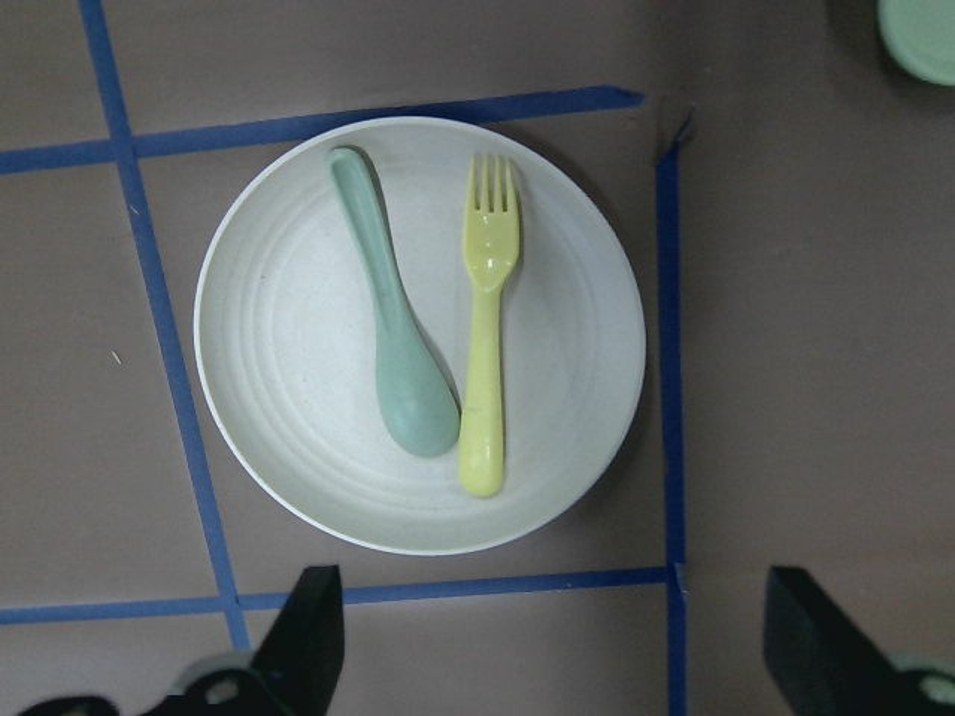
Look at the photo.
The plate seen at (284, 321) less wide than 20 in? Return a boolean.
true
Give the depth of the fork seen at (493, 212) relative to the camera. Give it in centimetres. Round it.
Close to 30 cm.
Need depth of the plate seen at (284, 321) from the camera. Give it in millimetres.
Approximately 326 mm.
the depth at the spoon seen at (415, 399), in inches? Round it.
Its depth is about 13 in.
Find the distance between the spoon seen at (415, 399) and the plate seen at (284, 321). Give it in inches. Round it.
My estimate is 3 in.
